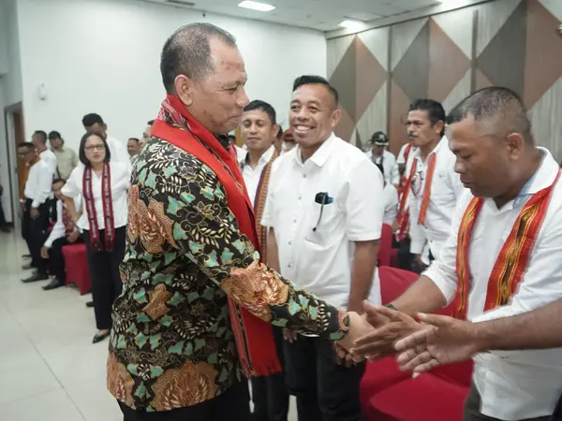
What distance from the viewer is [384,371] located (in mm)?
2258

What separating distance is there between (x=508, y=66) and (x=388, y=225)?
17.1 feet

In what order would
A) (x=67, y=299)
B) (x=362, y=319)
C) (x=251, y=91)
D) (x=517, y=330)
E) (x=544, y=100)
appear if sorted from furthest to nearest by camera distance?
(x=251, y=91), (x=544, y=100), (x=67, y=299), (x=362, y=319), (x=517, y=330)

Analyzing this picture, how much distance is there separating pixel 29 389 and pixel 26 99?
5759 mm

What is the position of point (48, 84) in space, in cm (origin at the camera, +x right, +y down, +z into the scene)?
(-358, -194, 771)

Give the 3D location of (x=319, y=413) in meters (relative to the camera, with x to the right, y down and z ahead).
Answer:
(0.17, 0.89, 2.18)

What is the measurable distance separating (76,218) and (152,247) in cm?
355

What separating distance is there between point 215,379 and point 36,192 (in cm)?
540

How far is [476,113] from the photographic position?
1.38 m

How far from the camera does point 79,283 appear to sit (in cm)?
508

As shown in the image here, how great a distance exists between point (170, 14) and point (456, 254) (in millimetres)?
8338

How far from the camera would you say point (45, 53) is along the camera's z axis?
7667 mm

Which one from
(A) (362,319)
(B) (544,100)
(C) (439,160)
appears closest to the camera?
(A) (362,319)

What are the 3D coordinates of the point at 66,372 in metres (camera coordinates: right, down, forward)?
(-1.43, 1.08, 3.33)

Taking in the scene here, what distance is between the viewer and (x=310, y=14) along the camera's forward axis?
30.2 feet

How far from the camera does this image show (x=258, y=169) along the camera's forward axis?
3.16 meters

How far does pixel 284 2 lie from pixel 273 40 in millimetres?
1479

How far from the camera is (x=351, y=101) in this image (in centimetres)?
1037

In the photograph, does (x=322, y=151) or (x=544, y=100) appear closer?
(x=322, y=151)

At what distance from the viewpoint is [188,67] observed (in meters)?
1.28

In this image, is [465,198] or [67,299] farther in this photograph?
[67,299]

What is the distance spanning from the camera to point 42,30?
25.0 feet

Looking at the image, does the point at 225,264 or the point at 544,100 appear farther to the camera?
the point at 544,100
